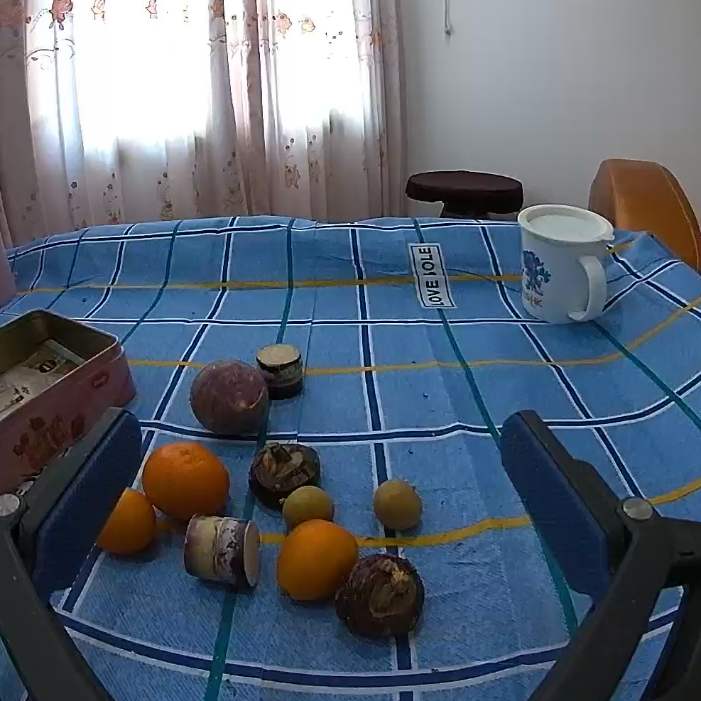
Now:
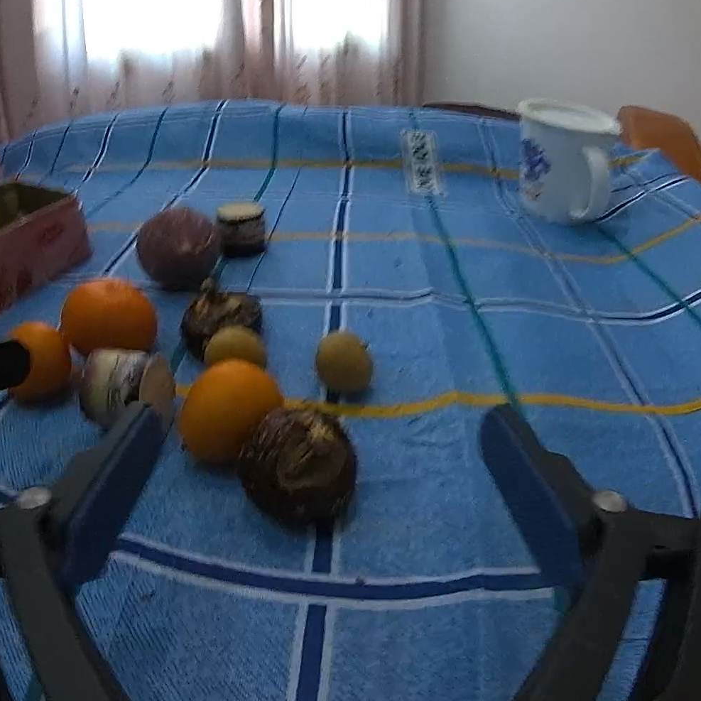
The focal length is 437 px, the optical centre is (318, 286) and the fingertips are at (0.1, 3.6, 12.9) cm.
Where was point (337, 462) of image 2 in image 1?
[412, 594]
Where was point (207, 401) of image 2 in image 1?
[301, 558]
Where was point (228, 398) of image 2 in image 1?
[318, 554]
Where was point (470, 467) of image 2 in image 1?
[507, 580]
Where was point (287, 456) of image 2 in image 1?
[376, 596]
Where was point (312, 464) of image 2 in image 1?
[396, 600]
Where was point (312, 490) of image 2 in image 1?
[395, 616]
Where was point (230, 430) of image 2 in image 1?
[323, 578]
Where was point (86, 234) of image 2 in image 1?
[129, 376]
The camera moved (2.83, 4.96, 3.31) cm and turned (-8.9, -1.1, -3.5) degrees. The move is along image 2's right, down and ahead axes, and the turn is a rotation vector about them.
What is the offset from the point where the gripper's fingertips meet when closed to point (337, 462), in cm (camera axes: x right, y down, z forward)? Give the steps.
Match in image 1: (412, 594)
Lens distortion: too large to triangulate
Estimated depth ≈ 12.5 cm
Right of the camera ≈ 0.6 cm
Down from the camera ≈ 5.3 cm
From the fingertips = (right, down, depth) − fingertips = (0.6, 5.3, 12.5) − (0.1, 3.6, 12.9) = (0.5, 1.7, -0.4) cm
Between the fingers? maybe
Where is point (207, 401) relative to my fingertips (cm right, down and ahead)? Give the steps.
Match in image 1: (301, 558)
Lens distortion: significant, but it mostly cancels in the depth
With the camera's turn undone = (301, 558) rotated by (8.9, 1.1, 3.5) degrees = (297, 470)
Disparity in x = 297 − 207 = 90 px
Pixels from centre = 297 − 318 = -21 px
Depth = (focal length × move right − pixels from centre × move ahead) / disparity = (437 × 2.83 − (-21) × 3.31) / 90 = (1236.71 − (-69.51)) / 90 = 1306.22 / 90 = 14.5 cm
Right of the camera ≈ -3.9 cm
Down from the camera ≈ 4.0 cm
From the fingertips = (right, down, depth) − fingertips = (-3.9, 4.0, 14.5) − (0.1, 3.6, 12.9) = (-4.0, 0.4, 1.6) cm
Between the fingers? no
